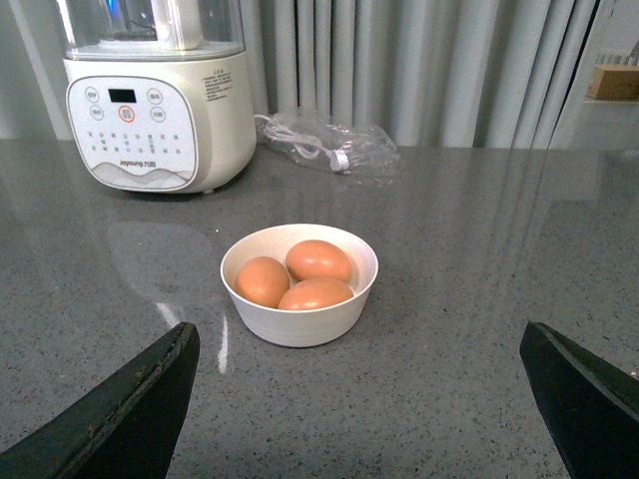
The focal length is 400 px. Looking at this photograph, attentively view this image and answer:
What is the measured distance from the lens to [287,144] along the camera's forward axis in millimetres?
647

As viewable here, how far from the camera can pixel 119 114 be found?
0.44 meters

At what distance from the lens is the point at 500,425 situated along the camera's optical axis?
0.23 meters

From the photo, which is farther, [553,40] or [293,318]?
[553,40]

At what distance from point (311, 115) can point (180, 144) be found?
27.0 cm

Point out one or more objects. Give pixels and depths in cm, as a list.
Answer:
- white bowl (301,324): 26.0 cm

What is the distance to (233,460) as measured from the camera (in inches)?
8.46

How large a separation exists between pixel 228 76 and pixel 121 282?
10.44 inches

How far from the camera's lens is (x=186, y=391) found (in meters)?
0.09

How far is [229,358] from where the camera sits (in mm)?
279

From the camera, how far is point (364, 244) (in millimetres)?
321

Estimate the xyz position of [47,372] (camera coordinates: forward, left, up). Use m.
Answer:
(0.267, 0.185, -0.087)

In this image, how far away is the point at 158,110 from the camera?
43.0 cm

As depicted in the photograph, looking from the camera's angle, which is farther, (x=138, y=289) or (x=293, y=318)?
(x=138, y=289)

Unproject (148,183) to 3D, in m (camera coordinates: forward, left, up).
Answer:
(0.474, 0.206, 0.074)

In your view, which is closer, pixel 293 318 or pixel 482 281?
pixel 293 318

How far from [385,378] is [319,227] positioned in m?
0.14

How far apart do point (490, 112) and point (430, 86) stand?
12.0cm
